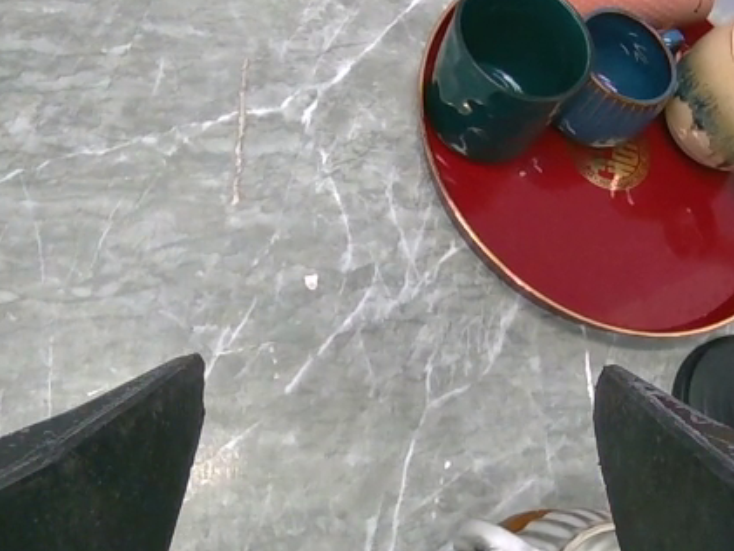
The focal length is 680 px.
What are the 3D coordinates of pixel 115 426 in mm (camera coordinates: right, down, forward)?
(-40, 24, 111)

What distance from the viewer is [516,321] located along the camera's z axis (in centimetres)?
43.4

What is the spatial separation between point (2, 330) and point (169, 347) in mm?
85

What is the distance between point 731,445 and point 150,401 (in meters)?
0.096

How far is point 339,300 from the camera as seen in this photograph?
41.5 cm

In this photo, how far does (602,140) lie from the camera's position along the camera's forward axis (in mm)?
468

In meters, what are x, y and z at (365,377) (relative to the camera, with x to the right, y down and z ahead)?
(0.000, 0.060, 0.402)

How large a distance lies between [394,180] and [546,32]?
0.135m

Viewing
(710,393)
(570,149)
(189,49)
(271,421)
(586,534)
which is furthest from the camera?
(570,149)

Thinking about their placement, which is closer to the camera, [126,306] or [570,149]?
[126,306]

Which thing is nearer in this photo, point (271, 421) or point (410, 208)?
point (271, 421)

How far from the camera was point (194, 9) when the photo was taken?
1.531 feet

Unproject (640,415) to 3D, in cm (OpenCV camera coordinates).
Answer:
(4.7, 2.4, 11.3)

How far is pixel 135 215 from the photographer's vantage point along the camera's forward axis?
40.9 cm

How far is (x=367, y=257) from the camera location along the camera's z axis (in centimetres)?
42.9

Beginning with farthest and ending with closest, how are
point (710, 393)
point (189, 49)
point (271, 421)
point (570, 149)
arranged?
1. point (570, 149)
2. point (189, 49)
3. point (710, 393)
4. point (271, 421)

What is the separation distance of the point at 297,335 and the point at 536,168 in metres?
0.205

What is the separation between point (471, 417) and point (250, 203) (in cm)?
18.7

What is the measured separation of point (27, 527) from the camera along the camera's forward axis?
3.45 inches

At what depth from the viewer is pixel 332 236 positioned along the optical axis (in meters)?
0.429

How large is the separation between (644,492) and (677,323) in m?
0.380

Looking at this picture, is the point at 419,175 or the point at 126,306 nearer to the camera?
the point at 126,306

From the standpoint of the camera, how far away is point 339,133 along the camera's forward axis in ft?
1.495
